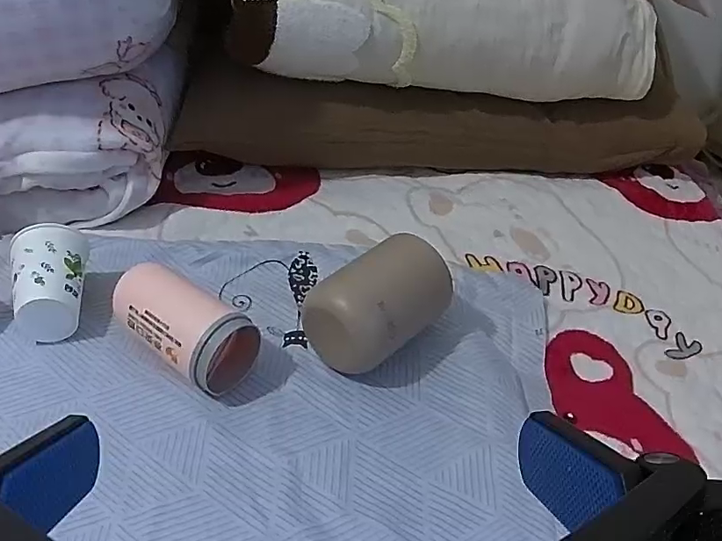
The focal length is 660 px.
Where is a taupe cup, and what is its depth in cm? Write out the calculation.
Position in the image: (376, 303)
Edges: (311, 349), (444, 261)
Apparent size = sqrt((444 - 311)**2 + (349 - 261)**2) = 159 px
Real size ~ 12.2 cm
Depth = focal length * real size / apparent size = 660 * 12.2 / 159 = 50.6 cm
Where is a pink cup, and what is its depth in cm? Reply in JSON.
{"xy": [184, 317], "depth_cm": 45.8}
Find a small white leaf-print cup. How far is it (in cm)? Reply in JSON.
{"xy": [50, 281], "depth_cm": 48.8}
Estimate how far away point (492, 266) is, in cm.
63.7
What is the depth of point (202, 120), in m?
0.693
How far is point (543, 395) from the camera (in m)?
0.521
